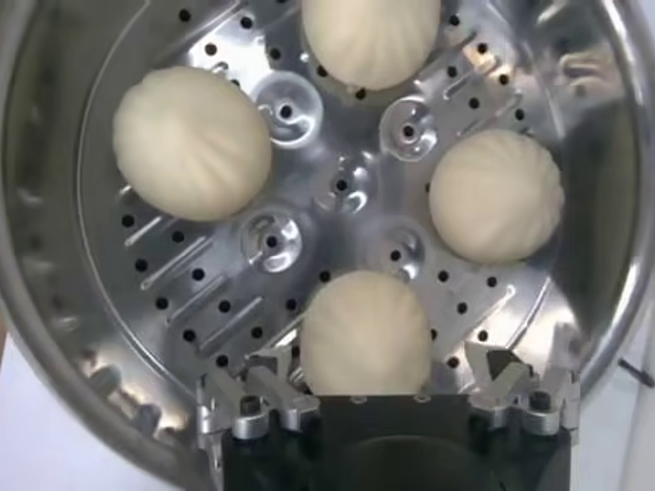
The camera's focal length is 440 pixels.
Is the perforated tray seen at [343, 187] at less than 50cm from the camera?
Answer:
Yep.
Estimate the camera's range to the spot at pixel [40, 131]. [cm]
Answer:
21.5
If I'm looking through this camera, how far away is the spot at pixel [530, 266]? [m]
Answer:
0.248
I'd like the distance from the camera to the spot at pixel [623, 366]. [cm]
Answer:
41.6
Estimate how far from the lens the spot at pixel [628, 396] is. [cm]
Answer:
41.7
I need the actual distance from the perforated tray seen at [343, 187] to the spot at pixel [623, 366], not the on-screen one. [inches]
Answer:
14.3
